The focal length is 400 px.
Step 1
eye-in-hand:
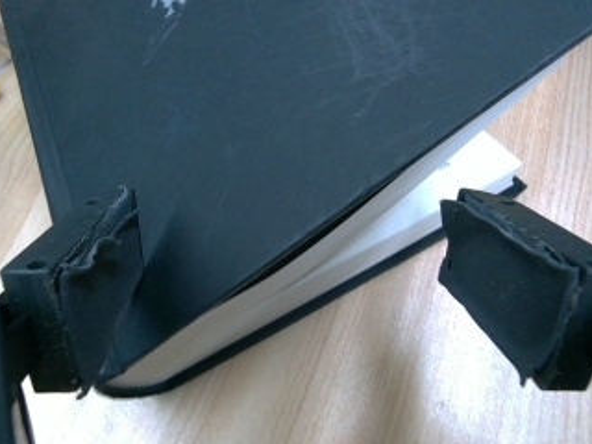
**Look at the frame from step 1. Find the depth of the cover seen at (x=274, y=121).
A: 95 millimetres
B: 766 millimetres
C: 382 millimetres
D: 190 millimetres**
A

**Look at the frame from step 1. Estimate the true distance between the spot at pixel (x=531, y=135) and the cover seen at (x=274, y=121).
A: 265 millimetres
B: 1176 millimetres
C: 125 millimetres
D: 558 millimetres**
C

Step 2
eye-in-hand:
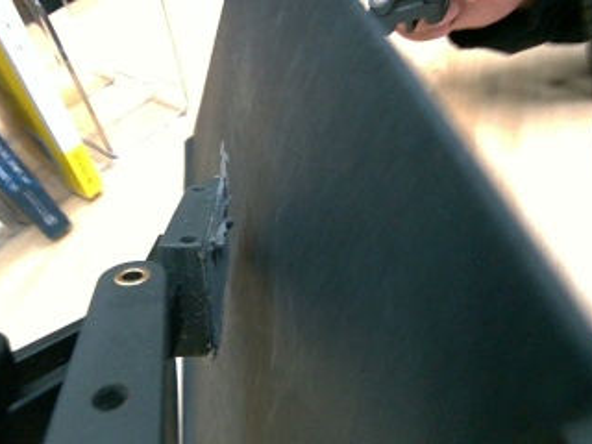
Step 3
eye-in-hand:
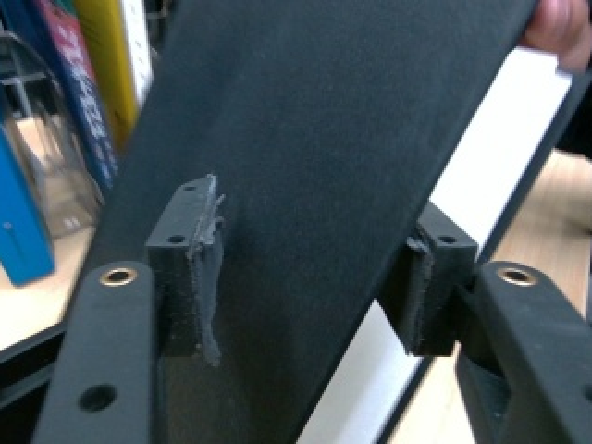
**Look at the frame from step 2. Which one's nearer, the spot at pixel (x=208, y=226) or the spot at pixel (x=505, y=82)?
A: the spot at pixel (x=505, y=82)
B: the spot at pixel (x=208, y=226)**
B

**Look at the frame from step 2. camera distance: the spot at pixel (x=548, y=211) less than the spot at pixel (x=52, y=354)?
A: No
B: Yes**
A

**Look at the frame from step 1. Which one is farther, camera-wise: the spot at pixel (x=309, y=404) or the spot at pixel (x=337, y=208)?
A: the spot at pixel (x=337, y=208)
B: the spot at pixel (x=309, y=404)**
B

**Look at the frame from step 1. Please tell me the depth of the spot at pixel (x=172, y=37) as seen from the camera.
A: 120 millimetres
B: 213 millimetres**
A

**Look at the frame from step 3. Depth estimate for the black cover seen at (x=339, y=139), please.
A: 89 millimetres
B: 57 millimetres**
A

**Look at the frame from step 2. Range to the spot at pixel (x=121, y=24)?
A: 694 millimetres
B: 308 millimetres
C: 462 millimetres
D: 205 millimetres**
C

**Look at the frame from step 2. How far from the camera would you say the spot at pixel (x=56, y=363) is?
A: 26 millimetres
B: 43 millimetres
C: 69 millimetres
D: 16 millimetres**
C

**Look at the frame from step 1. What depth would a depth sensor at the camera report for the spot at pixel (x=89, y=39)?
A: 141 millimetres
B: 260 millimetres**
A

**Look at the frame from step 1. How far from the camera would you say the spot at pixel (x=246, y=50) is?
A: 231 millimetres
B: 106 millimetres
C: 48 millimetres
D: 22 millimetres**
B

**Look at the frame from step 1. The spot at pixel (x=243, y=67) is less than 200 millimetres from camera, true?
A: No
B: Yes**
B

